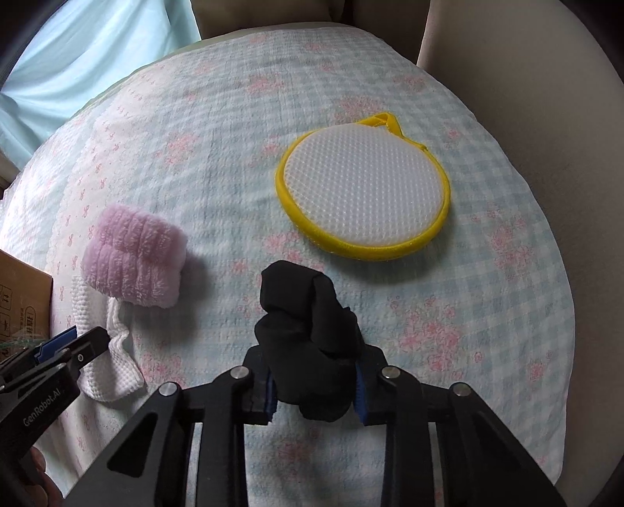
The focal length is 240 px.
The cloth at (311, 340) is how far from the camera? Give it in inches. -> 3.5
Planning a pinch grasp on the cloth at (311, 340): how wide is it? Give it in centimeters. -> 4.3
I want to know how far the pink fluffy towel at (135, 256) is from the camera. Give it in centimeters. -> 9.4
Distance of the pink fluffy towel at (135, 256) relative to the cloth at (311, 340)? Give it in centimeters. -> 9.3
